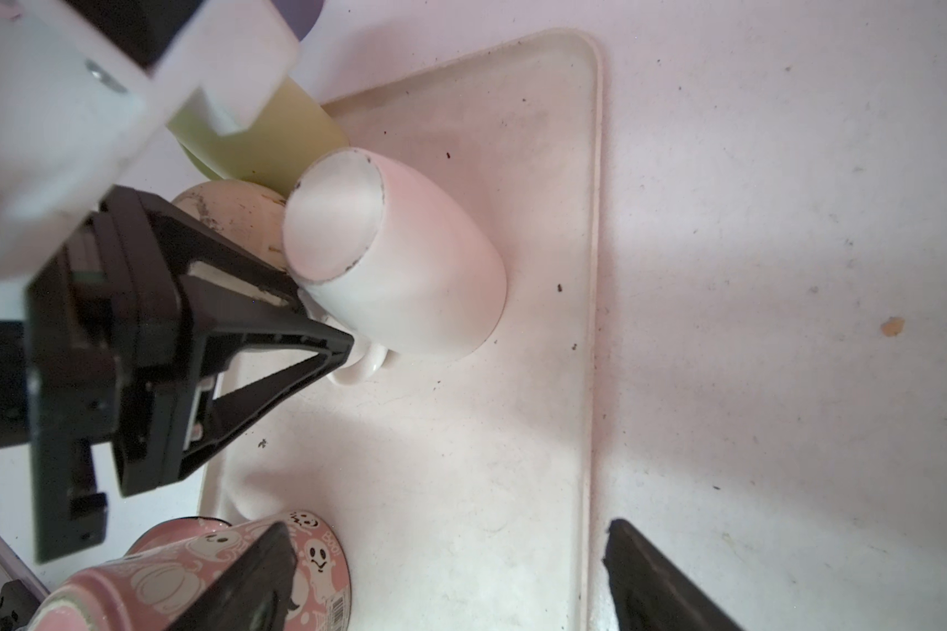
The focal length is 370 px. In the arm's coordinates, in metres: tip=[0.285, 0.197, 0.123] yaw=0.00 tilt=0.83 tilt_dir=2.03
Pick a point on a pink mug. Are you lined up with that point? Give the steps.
Pink mug: pixel (134, 578)
Going straight down, the gripper lands at: (530, 485)
Offset right in the picture ≈ -0.139 m
Offset up in the picture ≈ -0.028 m
Picture right, in the arm's axes = (cos(yaw), sin(yaw)) = (cos(0.00), sin(0.00)) = (1.000, 0.000)
Picture up, in the arm's axes = (-sin(yaw), cos(yaw)) = (0.000, 1.000)
Move = offset right × picture right + offset up × picture up = -0.139 × (1.000, 0.000) + (-0.028) × (0.000, 1.000) = (-0.139, -0.028) m
Goal = tip + move = (0.285, 0.197) + (-0.139, -0.028) = (0.146, 0.169) m
Distance to move = √((-0.139)² + (-0.028)²) = 0.142 m
Lined up (within 0.02 m)? 0.142 ≥ 0.02, so no
